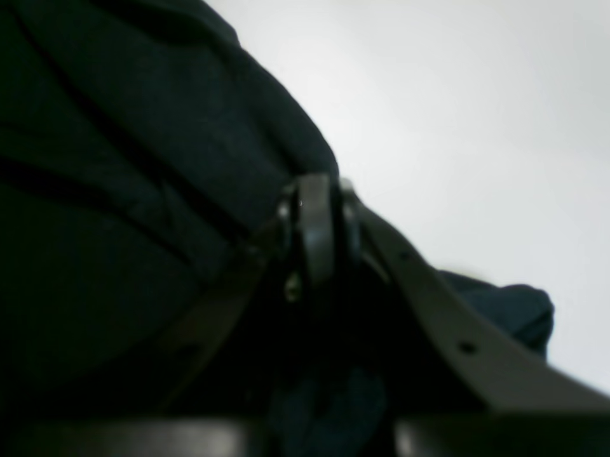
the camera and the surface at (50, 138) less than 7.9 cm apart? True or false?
false
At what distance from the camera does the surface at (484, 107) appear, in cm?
16.7 cm
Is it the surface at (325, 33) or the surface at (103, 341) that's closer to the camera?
the surface at (103, 341)
